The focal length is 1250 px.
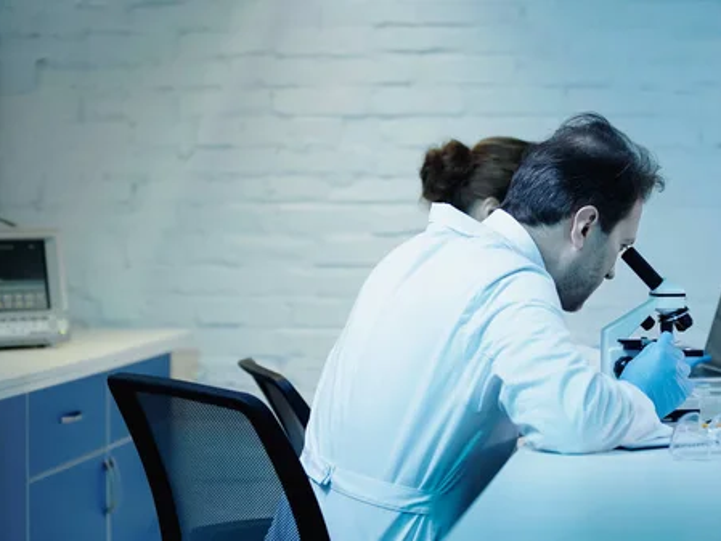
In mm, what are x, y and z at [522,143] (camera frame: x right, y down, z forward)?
(415, -325, 3198)

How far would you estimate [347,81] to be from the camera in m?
4.05

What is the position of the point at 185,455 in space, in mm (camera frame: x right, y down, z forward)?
(-274, 289, 1968)

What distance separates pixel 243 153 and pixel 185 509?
7.32 ft

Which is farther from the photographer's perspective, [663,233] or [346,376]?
[663,233]

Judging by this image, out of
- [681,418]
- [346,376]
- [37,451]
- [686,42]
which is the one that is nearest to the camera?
[346,376]

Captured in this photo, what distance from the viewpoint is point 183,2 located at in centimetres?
414

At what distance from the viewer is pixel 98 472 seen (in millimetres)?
3485

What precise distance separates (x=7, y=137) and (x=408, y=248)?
8.05 ft

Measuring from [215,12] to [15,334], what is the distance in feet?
4.22

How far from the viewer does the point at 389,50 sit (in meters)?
4.03

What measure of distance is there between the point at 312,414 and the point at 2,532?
1.10 metres

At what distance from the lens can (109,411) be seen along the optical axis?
3573 mm

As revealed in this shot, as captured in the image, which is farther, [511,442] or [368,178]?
[368,178]

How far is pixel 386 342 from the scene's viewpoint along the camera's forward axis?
2.04m

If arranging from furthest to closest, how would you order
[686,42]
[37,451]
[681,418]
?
1. [686,42]
2. [37,451]
3. [681,418]

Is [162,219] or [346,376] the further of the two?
[162,219]

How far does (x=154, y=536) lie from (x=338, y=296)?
1.25 metres

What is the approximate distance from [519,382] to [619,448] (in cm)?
32

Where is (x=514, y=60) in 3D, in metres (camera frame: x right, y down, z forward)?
(0.49, -0.67, 3.95)

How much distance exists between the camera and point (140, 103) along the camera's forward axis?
4.18 meters

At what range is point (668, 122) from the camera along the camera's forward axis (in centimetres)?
390

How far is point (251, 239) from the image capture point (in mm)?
4137
